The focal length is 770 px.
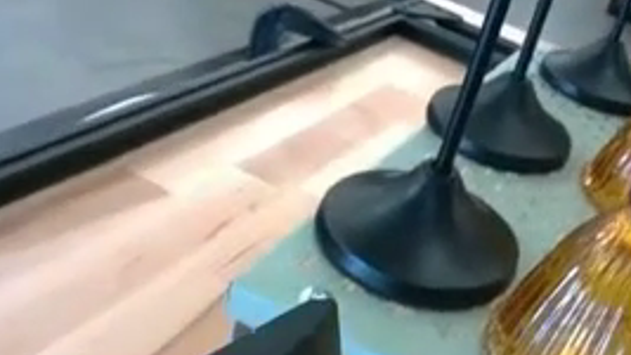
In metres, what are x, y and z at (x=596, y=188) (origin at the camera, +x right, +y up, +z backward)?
(0.118, -0.004, -0.309)

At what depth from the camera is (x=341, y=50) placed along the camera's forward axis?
59.9cm

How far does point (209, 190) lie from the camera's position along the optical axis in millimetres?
438

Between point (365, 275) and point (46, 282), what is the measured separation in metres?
0.194

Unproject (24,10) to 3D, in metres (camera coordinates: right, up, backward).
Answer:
(-0.785, 0.462, -2.370)

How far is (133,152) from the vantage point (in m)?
0.458

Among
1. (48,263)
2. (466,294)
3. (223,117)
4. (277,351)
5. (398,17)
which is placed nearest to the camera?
(277,351)

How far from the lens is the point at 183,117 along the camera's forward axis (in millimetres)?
491

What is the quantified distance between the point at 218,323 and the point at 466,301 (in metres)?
0.160

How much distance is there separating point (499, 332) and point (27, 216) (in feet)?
0.874

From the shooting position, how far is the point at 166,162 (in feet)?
1.486

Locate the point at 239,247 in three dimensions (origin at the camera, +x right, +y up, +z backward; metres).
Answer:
(-0.036, -0.035, -0.403)

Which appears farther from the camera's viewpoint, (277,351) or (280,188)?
(280,188)

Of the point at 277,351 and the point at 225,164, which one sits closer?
the point at 277,351

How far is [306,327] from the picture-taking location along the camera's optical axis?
9.7 centimetres

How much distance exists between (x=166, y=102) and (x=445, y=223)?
0.290 meters

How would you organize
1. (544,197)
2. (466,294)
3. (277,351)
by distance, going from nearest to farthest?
(277,351) → (466,294) → (544,197)

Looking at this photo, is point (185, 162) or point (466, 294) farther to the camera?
point (185, 162)

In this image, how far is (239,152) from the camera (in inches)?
18.50

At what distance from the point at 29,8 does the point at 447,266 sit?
2362 millimetres

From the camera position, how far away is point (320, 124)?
0.505m

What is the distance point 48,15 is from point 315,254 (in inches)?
90.30

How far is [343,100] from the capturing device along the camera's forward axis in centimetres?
53.2
